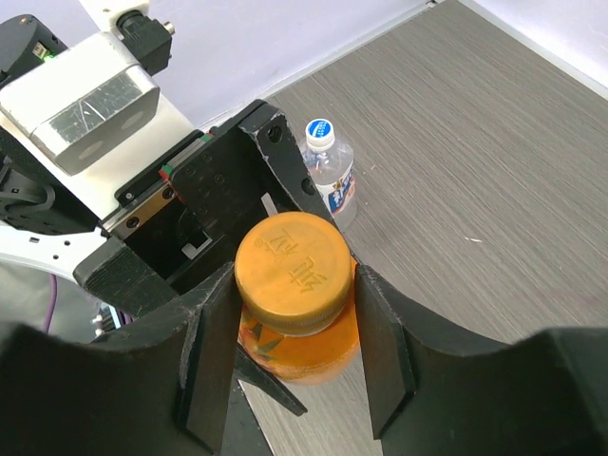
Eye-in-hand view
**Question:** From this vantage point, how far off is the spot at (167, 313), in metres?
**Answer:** roughly 0.091 metres

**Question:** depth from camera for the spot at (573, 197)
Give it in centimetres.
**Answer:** roughly 52.0 centimetres

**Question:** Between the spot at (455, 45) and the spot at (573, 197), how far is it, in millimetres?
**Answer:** roughly 350 millimetres

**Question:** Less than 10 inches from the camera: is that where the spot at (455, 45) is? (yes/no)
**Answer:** no

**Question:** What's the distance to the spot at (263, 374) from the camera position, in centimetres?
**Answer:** roughly 17.4 centimetres

